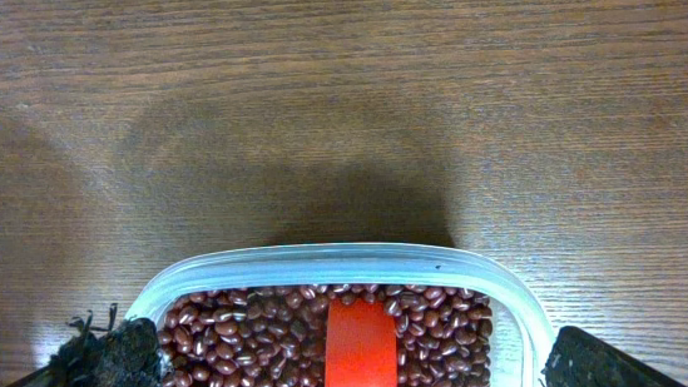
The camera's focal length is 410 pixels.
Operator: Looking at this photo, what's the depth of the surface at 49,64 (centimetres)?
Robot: 21.1 centimetres
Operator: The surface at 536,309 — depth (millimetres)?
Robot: 132 millimetres
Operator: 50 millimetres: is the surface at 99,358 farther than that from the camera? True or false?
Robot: True
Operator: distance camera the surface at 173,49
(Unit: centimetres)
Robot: 20.4 centimetres
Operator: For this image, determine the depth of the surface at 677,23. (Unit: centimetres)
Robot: 17.9 centimetres
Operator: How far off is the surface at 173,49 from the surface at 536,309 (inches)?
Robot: 7.8 inches
